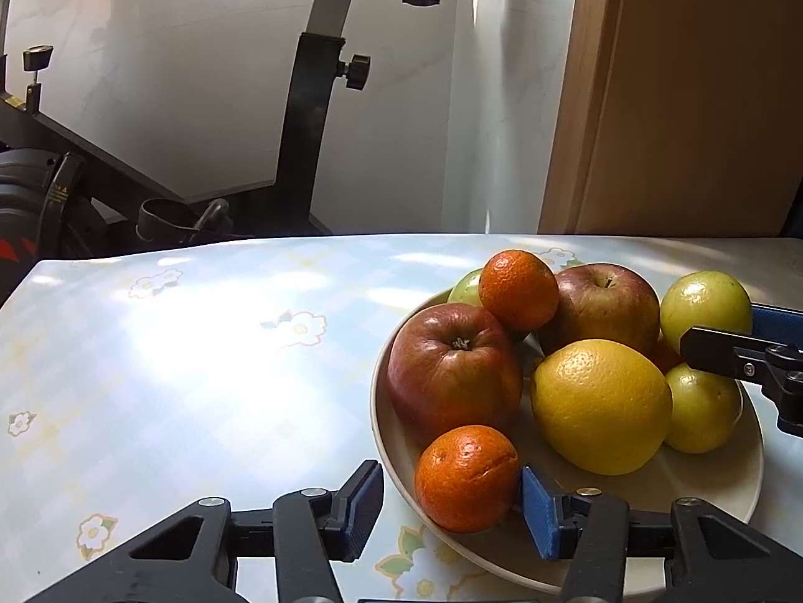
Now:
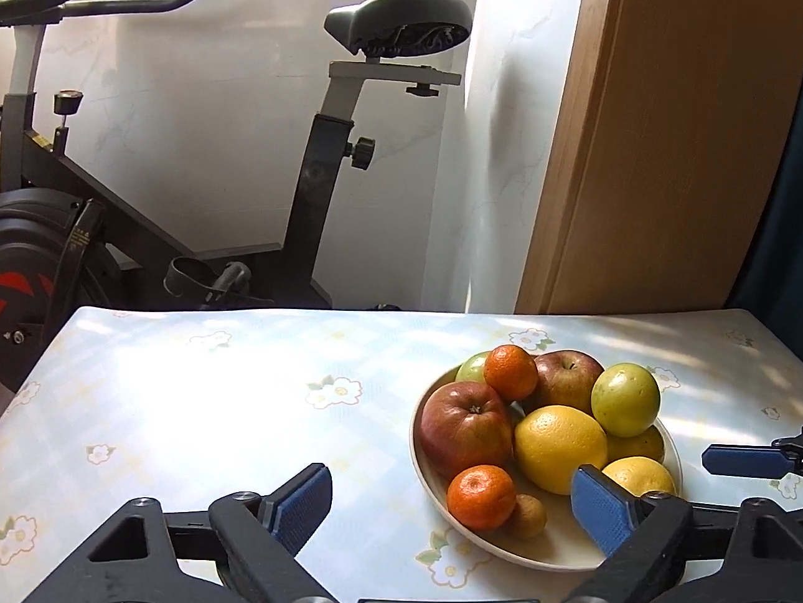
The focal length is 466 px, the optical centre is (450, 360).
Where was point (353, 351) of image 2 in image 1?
[323, 279]
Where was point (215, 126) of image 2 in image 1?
[204, 67]
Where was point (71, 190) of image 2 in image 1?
[48, 147]
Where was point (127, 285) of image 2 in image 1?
[112, 239]
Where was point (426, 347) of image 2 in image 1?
[417, 271]
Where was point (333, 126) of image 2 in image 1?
[322, 44]
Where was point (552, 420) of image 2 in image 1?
[583, 360]
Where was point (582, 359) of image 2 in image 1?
[622, 274]
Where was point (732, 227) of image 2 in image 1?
[788, 141]
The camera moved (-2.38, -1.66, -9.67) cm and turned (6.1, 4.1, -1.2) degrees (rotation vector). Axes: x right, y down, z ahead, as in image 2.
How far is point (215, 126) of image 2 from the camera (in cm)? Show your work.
Match in image 1: (204, 67)
Lens distortion: too large to triangulate
Depth by eye: about 80.2 cm
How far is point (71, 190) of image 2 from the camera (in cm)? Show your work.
Match in image 1: (48, 147)
Lens distortion: too large to triangulate
Depth by eye: about 54.7 cm
